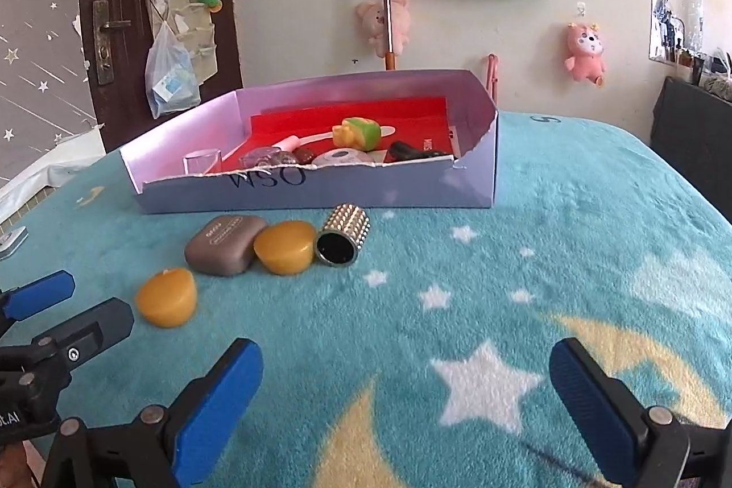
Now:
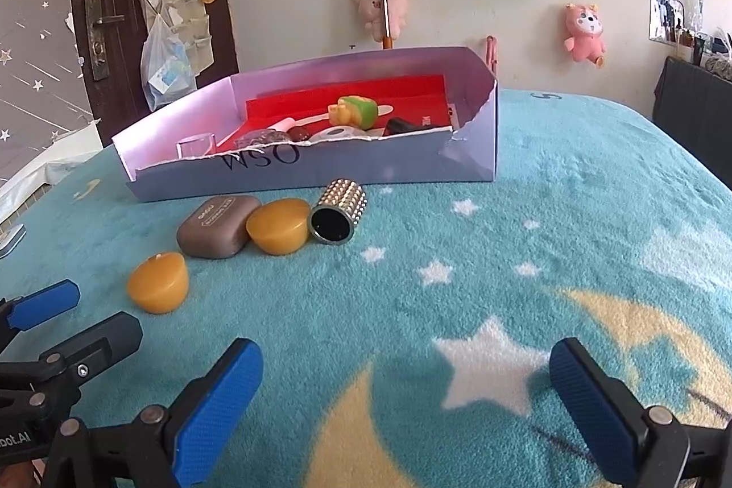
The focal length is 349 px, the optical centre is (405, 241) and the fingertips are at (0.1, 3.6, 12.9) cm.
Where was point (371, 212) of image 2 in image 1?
[374, 236]
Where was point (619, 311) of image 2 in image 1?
[607, 337]
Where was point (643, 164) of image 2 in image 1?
[638, 191]
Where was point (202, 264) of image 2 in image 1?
[210, 281]
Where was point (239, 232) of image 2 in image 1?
[246, 251]
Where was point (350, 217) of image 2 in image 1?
[354, 242]
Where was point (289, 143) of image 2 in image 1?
[295, 165]
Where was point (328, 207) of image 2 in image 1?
[333, 232]
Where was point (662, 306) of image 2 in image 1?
[648, 332]
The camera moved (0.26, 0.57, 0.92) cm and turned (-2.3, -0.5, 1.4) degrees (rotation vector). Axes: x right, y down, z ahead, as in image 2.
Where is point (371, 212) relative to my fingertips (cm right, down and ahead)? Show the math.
Match in image 1: (374, 236)
Lens distortion: small
Corrected for the turn = (374, 236) rotated by (2.3, 0.5, -1.4) degrees = (377, 223)
Shift in y = 223 - 212 = 11 px
Pixels from centre = 223 - 241 = -18 px
Depth = (focal length × move down - pixels from centre × move ahead) / shift = (349 × 0.57 - (-18) × 0.92) / 11 = (198.93 - (-16.56)) / 11 = 215.49 / 11 = 19.6 cm
Right of the camera = (x - centre x) × depth / focal length = (371 - 405) × 19.6 / 349 = -1.9 cm
Down from the camera = (y - centre y) × depth / focal length = (212 - 241) × 19.6 / 349 = -1.6 cm
Offset = (right, down, depth) - fingertips = (-1.9, -1.6, 19.6) - (0.1, 3.6, 12.9) = (-2.0, -5.2, 6.7) cm
Would the fingertips close on that exact spot? no
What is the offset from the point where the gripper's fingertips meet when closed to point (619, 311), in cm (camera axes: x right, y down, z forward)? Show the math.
Match in image 1: (607, 337)
Lens distortion: too large to triangulate
Depth by eye ≈ 12.5 cm
Right of the camera ≈ 9.0 cm
Down from the camera ≈ 3.0 cm
Offset = (right, down, depth) - fingertips = (9.0, 3.0, 12.5) - (0.1, 3.6, 12.9) = (8.9, -0.6, -0.4) cm
Would the fingertips close on that exact spot? no
